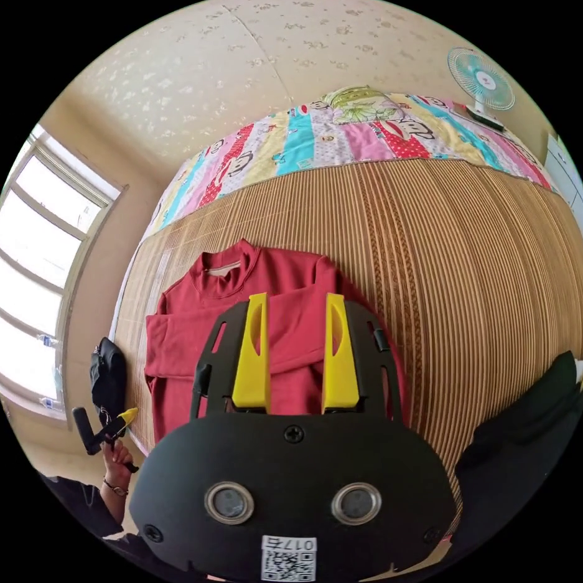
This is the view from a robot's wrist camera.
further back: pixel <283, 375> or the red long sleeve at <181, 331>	the red long sleeve at <181, 331>
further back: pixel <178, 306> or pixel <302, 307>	pixel <178, 306>
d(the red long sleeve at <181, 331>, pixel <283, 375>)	23 centimetres
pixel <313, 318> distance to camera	22 centimetres
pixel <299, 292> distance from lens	24 centimetres
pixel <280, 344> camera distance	23 centimetres
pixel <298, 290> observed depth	24 centimetres
